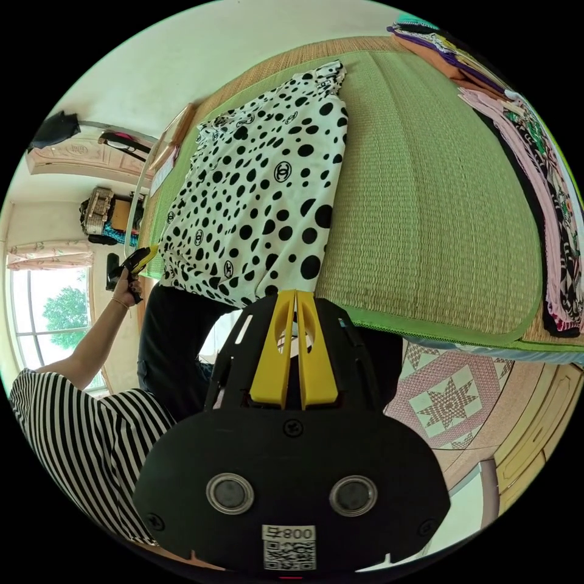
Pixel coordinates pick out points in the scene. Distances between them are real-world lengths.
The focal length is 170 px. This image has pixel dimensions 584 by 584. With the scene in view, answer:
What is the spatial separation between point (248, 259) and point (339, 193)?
189 millimetres

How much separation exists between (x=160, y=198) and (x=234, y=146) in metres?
0.694

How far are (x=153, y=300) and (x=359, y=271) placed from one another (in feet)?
2.102

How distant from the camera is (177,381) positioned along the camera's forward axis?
0.376m

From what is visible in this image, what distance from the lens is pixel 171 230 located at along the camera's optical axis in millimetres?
437

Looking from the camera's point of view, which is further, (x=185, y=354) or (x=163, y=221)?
(x=163, y=221)

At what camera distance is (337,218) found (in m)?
0.236

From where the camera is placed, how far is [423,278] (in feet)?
0.588

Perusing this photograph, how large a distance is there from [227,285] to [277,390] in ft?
0.931

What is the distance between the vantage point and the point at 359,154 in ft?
0.698

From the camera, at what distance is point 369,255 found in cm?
21.7

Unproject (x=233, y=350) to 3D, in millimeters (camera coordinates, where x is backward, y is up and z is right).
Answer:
(-75, -26, -28)

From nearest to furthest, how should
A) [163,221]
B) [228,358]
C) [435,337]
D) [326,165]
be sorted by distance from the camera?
[228,358], [435,337], [326,165], [163,221]

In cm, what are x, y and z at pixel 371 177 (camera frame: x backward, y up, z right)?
(-20.8, 17.9, 12.0)

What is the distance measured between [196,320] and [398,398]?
105.9 centimetres

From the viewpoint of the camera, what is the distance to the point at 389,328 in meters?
0.206

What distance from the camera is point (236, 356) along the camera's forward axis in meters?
0.072

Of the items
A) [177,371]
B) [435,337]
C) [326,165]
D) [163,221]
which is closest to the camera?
[435,337]

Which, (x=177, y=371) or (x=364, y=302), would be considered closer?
(x=364, y=302)

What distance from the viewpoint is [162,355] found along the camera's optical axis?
0.402 metres

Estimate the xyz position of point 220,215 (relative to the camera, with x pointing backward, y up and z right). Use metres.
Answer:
(-0.355, 0.189, -0.171)

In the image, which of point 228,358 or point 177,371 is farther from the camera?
point 177,371

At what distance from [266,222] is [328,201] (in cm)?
10.9
